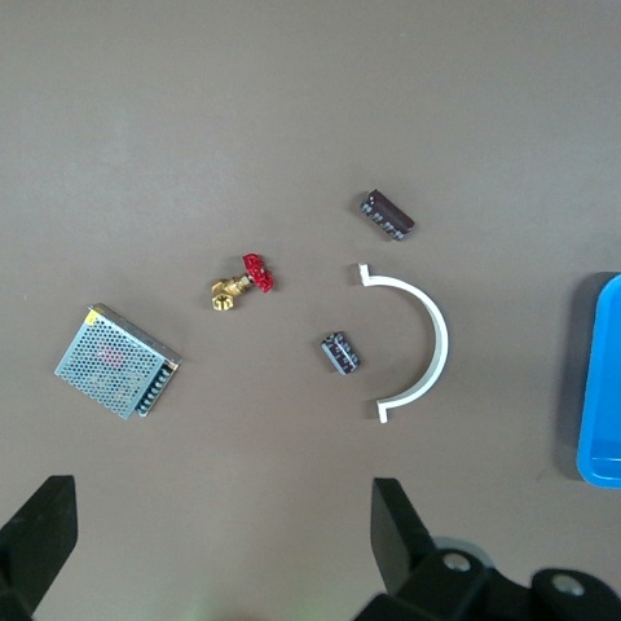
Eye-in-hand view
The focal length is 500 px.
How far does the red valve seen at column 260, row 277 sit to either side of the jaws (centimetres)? right: 1.6
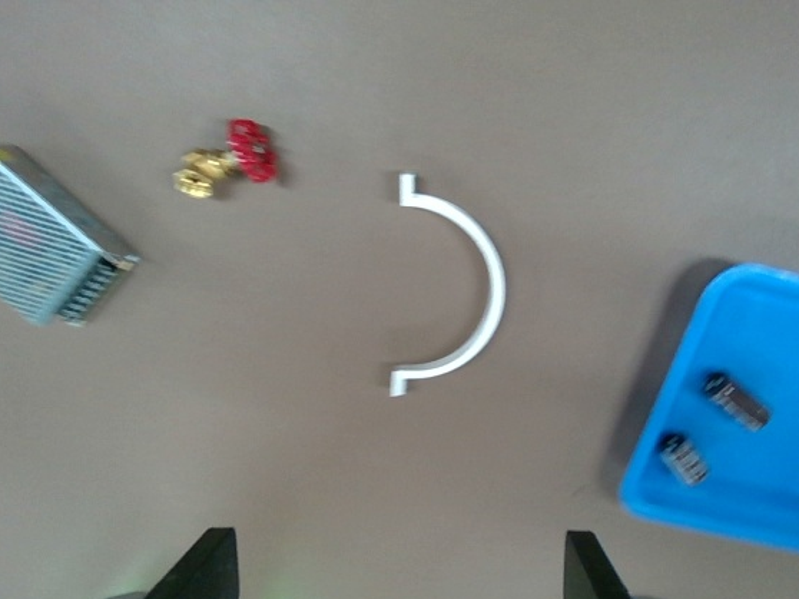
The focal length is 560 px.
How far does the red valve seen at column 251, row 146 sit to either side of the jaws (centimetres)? left: 13.3
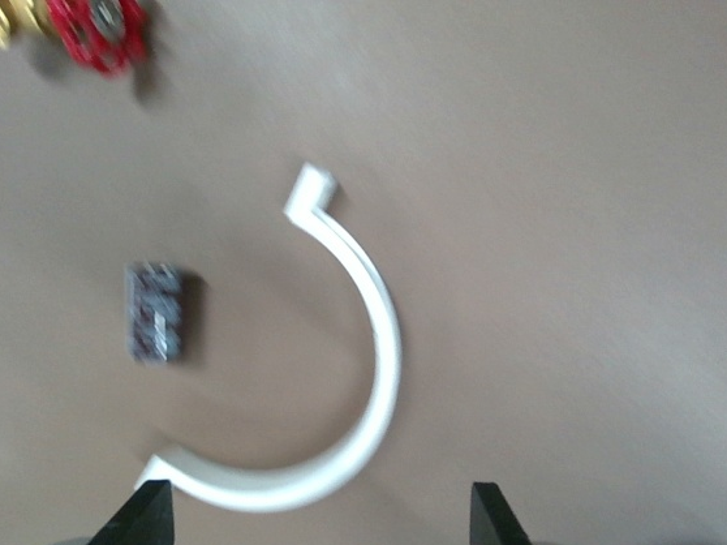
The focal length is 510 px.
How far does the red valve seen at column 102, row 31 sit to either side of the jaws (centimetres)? left: 10.1
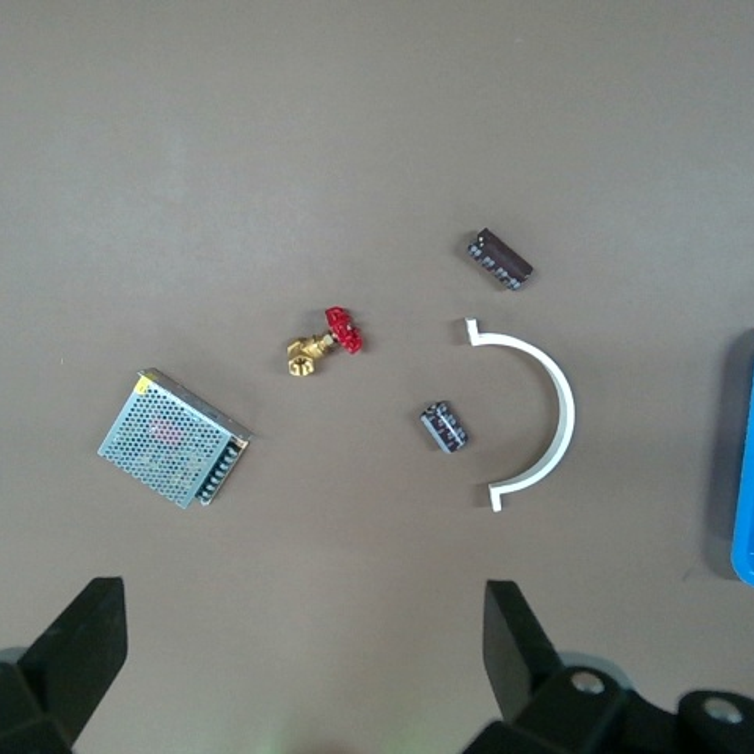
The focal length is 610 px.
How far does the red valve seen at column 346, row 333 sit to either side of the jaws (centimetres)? right: 1.3
